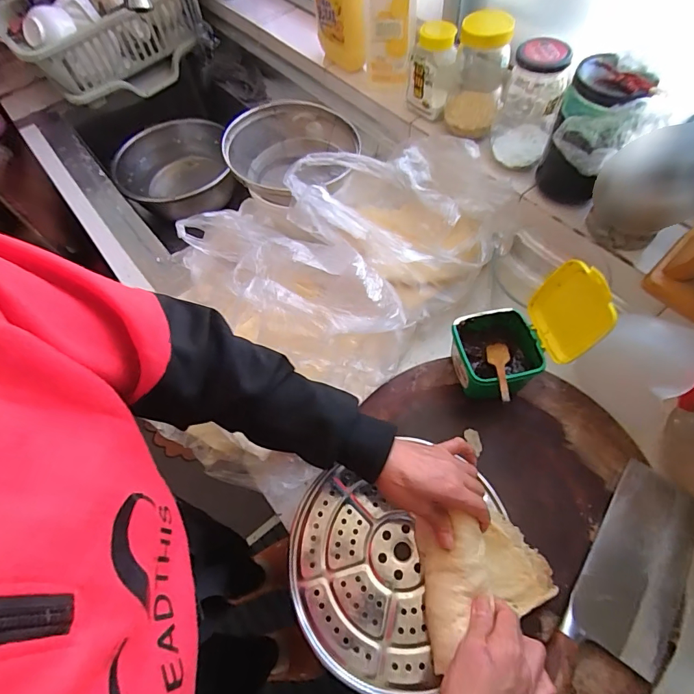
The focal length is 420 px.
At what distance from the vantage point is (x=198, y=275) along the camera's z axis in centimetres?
73.2

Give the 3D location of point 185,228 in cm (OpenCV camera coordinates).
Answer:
(-23.8, -17.8, 62.5)

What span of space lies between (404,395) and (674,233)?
18.86 inches

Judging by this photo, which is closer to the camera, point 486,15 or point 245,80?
point 486,15

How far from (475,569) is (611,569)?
0.156 metres

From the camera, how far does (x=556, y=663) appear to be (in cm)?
40.7

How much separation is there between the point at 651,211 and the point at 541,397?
27.9 centimetres

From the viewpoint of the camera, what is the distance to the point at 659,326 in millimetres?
481

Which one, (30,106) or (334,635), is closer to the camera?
(334,635)

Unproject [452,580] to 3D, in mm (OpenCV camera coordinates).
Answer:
(105, 226, 422)

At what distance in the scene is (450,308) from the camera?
2.054ft

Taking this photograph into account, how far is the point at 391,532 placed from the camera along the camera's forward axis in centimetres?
49.4

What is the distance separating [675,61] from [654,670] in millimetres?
1383

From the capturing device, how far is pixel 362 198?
0.700 meters

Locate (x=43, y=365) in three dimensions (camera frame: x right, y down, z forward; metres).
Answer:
(-0.171, 0.009, 0.245)

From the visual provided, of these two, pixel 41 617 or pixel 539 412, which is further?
pixel 539 412

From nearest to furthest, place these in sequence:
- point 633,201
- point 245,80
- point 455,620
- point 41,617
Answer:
point 41,617, point 455,620, point 633,201, point 245,80

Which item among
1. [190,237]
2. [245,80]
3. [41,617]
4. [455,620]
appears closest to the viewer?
[41,617]

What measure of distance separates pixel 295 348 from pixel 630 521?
1.372ft

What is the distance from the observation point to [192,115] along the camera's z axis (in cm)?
112.4

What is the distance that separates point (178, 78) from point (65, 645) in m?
1.248

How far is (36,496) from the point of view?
0.216 meters

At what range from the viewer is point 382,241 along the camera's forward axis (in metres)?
0.548
